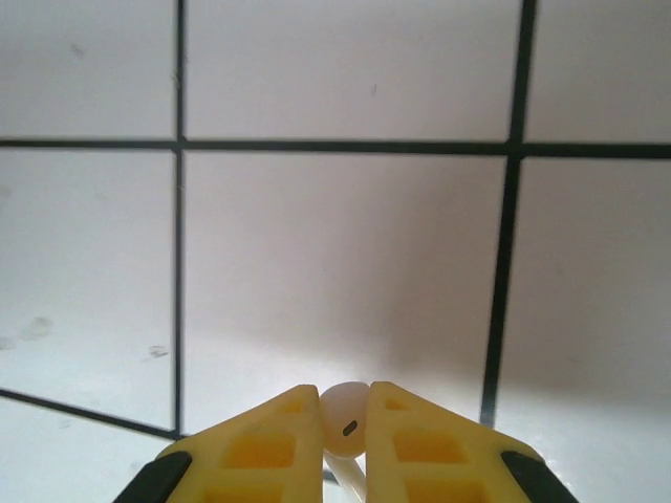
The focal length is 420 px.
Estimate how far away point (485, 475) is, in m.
0.057
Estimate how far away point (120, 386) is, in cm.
15.0
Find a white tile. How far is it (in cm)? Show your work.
Location: (371, 68)
Edges: (187, 69), (512, 69)
Apparent size = 512 - 187 = 325 px
True size ~ 9.5 cm
Depth = focal length * true size / apparent size = 420 * 9.5 / 325 = 12.3 cm
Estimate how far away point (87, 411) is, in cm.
15.6
